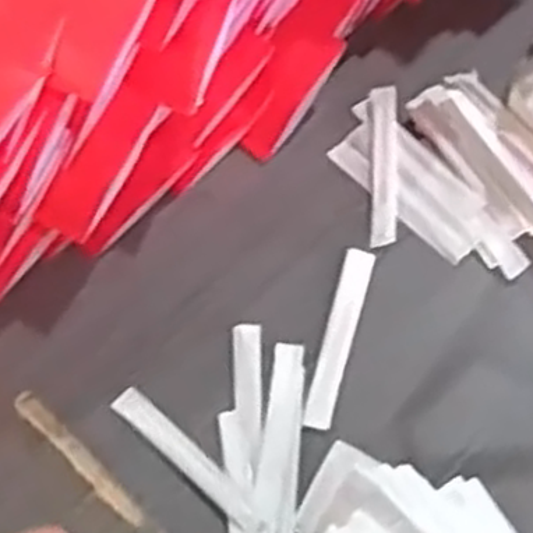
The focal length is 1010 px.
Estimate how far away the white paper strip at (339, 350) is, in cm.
48.4
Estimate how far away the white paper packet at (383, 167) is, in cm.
52.7
